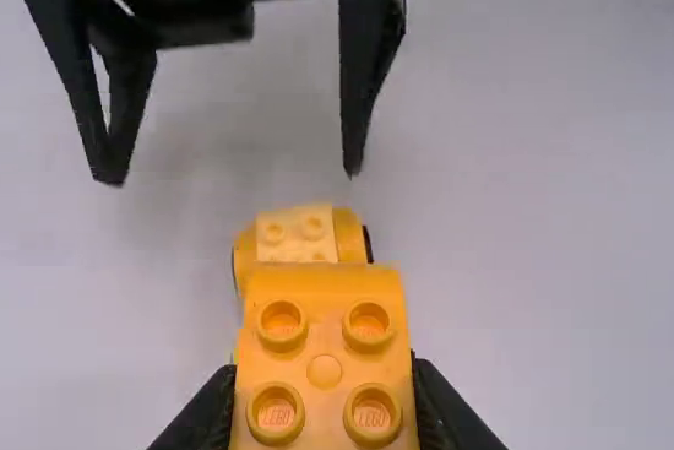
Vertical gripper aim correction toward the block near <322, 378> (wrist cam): up
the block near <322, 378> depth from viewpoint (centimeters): 8.3
